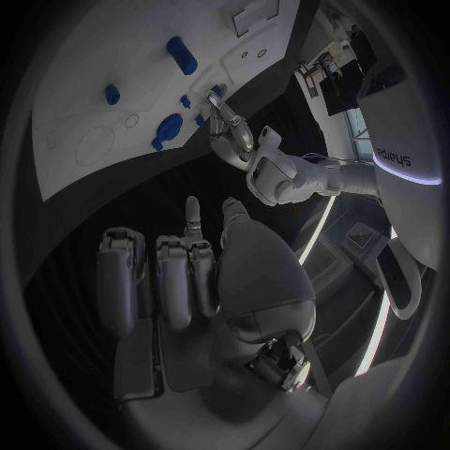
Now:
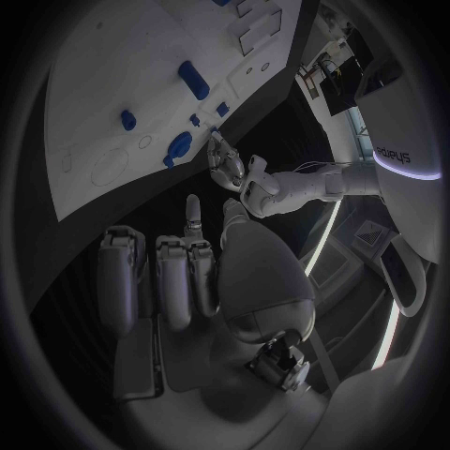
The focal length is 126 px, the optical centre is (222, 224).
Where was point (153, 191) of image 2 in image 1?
[141, 176]
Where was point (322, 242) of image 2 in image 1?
[313, 240]
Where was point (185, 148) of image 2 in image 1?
[175, 131]
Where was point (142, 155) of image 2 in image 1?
[129, 135]
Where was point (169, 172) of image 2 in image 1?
[158, 156]
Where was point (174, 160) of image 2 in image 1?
[164, 144]
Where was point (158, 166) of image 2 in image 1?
[147, 148]
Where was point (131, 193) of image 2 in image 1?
[118, 176]
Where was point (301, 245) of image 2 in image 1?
[292, 242]
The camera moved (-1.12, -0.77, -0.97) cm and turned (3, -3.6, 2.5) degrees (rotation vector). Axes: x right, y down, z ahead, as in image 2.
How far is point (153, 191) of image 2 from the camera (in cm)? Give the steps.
Match in image 1: (141, 176)
Lens distortion: too large to triangulate
Depth ≈ 36.6 cm
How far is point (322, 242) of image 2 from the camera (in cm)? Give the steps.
Match in image 1: (313, 240)
Lens distortion: too large to triangulate
Depth ≈ 137.0 cm
